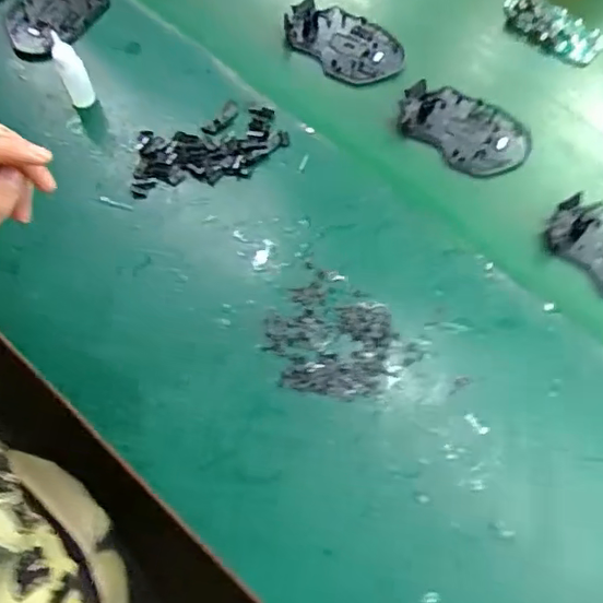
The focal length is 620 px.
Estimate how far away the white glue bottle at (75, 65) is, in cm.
52.1
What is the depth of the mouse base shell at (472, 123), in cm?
54.6
